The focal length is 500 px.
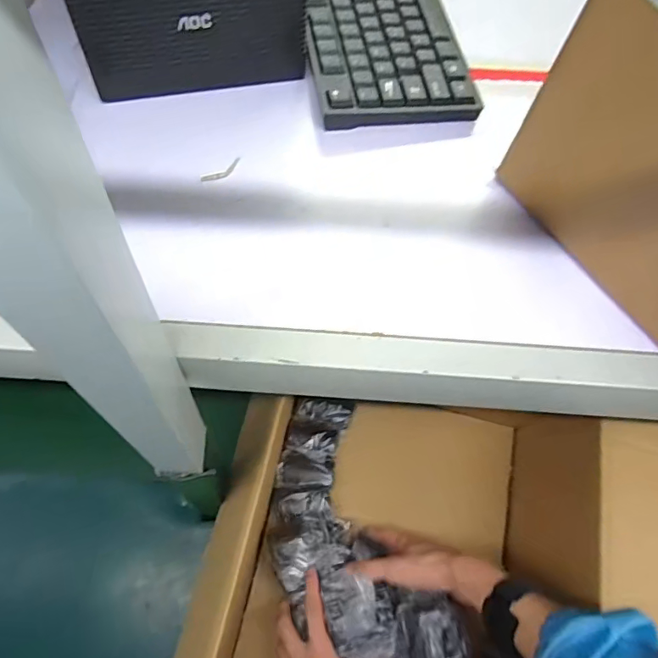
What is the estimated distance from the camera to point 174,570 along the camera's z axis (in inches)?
25.80

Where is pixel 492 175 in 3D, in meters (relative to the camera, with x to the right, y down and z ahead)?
(0.118, -0.113, 0.395)

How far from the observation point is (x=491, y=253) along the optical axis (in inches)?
14.35

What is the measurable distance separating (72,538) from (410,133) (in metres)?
0.67

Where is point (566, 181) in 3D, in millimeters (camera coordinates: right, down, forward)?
(150, -94, 345)

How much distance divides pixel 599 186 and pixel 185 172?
279 mm

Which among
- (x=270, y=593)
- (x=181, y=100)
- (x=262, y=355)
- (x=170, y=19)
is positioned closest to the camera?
(x=262, y=355)

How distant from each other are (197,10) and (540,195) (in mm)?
274

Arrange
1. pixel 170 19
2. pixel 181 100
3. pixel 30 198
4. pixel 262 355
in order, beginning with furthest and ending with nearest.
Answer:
pixel 181 100 > pixel 170 19 > pixel 262 355 > pixel 30 198

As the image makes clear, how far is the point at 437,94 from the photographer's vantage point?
408 millimetres

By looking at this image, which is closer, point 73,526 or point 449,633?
point 449,633

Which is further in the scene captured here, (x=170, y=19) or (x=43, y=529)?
(x=43, y=529)

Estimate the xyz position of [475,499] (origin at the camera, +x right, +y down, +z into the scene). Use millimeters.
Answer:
(184, 222, 658)

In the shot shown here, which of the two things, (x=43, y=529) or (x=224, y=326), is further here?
(x=43, y=529)

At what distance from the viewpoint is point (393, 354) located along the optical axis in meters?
0.32

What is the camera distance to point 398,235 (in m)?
0.37

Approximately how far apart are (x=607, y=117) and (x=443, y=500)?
0.48 meters

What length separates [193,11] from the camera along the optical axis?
36.4 centimetres

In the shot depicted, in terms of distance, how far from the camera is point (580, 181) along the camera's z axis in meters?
0.34

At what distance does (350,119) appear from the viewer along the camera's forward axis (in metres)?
0.40

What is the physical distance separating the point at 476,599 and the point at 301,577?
0.19 meters

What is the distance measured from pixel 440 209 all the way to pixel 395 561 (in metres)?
0.36

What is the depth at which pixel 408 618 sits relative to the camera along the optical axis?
0.51 meters
